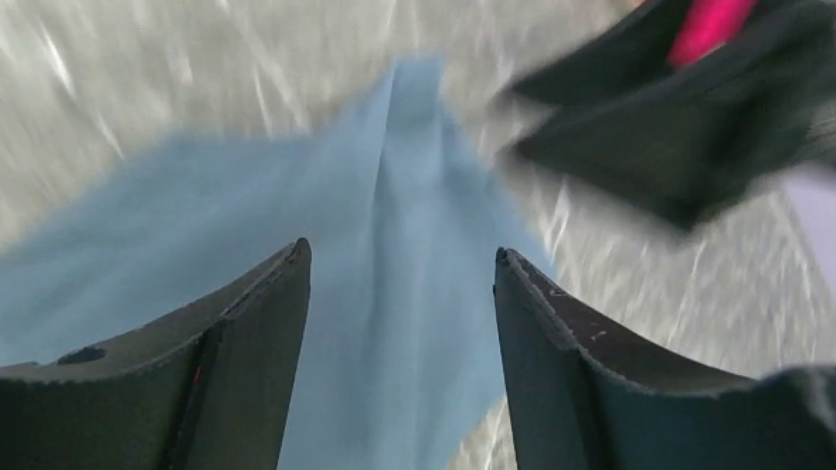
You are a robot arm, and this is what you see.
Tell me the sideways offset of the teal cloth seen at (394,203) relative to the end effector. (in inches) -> 0.6 left
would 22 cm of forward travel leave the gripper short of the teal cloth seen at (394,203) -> No.
